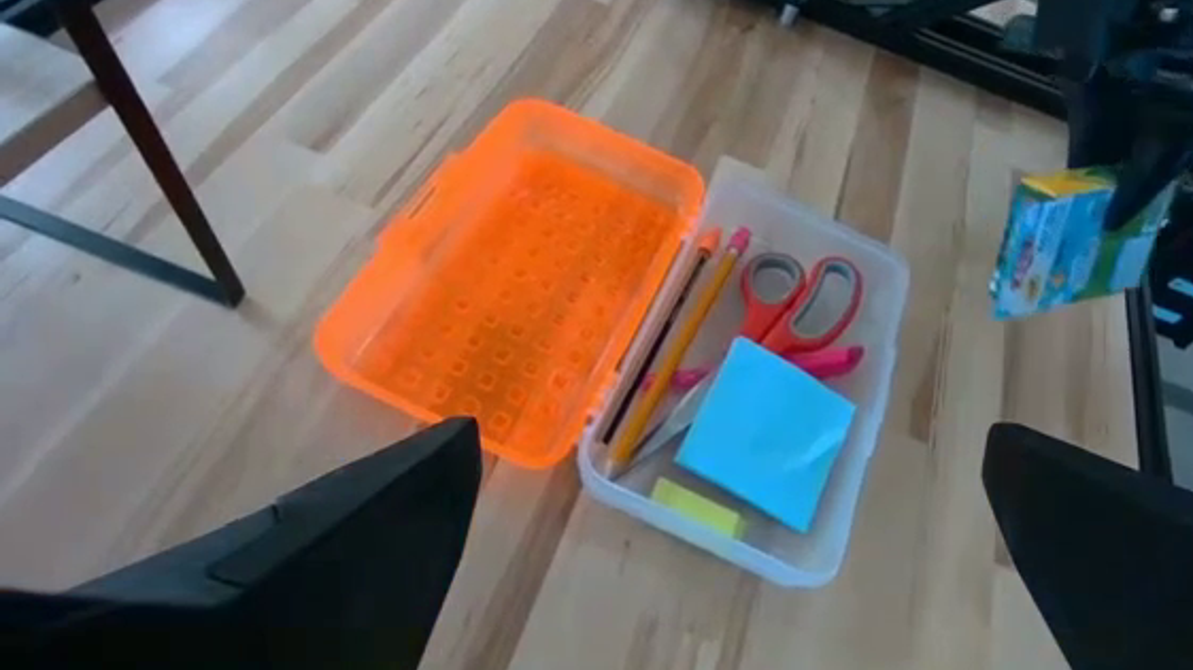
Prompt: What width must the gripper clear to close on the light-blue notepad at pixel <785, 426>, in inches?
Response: Somewhere near 3.0 in.

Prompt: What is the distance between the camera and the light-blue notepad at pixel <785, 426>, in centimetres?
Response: Maybe 36.4 cm.

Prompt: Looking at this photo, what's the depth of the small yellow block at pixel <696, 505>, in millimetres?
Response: The small yellow block at pixel <696, 505> sits about 345 mm away.

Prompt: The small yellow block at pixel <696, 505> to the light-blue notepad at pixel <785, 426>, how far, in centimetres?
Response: Looks like 6.3 cm.

